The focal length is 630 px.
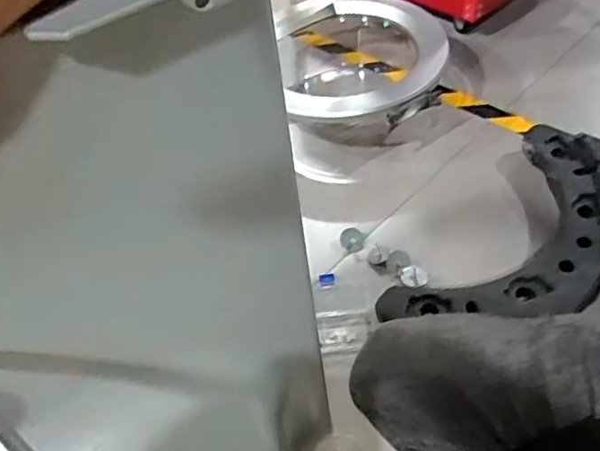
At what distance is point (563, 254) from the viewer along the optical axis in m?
0.963

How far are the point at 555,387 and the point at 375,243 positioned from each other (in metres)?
0.541

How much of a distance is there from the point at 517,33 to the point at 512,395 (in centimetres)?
108.2

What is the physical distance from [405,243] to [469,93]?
17.35 inches

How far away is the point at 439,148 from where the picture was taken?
1230mm

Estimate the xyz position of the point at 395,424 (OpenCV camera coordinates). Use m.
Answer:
(0.097, 0.202, 0.638)

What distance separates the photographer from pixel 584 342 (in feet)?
1.842

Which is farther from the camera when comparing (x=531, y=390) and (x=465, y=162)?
(x=465, y=162)

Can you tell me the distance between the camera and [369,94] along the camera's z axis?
1.153m

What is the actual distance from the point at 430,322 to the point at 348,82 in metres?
0.924

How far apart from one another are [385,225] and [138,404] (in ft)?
3.090

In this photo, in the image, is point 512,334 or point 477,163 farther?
point 477,163

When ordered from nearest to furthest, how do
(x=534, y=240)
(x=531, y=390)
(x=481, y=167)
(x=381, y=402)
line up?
1. (x=531, y=390)
2. (x=381, y=402)
3. (x=534, y=240)
4. (x=481, y=167)

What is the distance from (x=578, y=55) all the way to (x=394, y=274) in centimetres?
70.2

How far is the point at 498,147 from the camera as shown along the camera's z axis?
1.196m

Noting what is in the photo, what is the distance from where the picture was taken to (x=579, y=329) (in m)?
0.570

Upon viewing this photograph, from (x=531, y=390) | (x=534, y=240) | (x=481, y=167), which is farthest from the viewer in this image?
(x=481, y=167)

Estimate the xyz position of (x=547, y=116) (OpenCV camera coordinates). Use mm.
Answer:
(504, -222, 1277)

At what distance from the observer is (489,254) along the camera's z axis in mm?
1012

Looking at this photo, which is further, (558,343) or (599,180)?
(599,180)

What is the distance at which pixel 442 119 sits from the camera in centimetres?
128.5

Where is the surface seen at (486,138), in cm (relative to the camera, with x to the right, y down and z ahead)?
(36.3, -16.8, 122.0)

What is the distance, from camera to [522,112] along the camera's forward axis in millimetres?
1273
